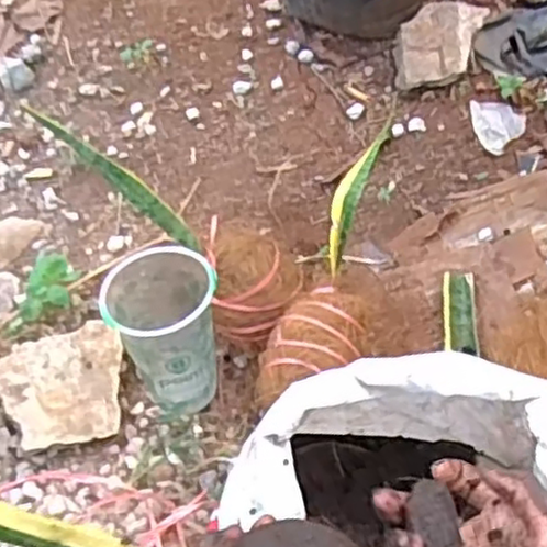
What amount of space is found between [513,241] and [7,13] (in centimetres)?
68.8

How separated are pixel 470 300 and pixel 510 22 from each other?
0.365m

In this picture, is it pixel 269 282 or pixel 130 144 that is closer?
pixel 269 282

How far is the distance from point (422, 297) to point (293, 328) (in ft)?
0.492

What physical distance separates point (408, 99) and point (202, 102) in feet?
0.788

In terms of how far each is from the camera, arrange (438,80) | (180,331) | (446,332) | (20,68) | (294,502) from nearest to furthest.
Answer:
1. (294,502)
2. (180,331)
3. (446,332)
4. (438,80)
5. (20,68)

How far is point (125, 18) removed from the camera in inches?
39.36

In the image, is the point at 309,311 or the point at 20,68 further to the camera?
the point at 20,68

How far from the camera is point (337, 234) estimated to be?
0.730 meters

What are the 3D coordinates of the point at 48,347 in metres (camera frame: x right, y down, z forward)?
(-0.207, 0.069, 0.751)

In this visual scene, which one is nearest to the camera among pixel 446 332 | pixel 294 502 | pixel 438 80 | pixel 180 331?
pixel 294 502

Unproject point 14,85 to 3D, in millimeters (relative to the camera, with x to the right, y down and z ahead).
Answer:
(-303, -222, 953)

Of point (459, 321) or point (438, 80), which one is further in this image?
point (438, 80)

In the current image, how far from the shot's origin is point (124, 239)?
854 millimetres

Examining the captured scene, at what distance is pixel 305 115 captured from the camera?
90.0 centimetres

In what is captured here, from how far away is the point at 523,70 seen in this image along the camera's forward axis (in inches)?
33.87

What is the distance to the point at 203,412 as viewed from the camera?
74.4 cm

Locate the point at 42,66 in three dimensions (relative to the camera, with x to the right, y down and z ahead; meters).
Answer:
(-0.275, -0.248, 0.965)

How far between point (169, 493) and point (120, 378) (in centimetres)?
12.3

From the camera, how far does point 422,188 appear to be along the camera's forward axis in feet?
2.699

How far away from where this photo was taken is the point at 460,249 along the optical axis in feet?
2.506

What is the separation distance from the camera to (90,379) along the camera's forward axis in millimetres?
746

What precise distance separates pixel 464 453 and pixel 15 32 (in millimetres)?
752
